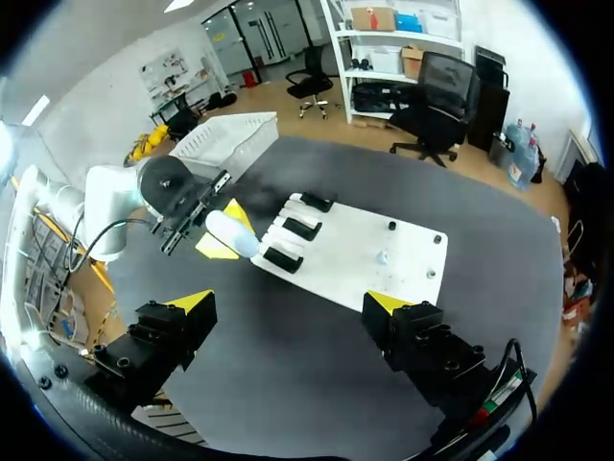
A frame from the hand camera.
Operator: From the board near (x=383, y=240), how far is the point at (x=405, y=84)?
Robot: 1.827 m
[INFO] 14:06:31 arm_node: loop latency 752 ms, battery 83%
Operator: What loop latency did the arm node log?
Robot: 752 ms
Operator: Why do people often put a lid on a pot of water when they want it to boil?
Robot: The lid traps heat and steam, so the water boils sooner.
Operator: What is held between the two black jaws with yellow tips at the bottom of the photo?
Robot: Nothing
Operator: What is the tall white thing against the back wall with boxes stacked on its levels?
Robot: A shelving unit
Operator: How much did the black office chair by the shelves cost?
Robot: Can't tell from the photo
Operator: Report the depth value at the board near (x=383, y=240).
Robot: 0.293 m
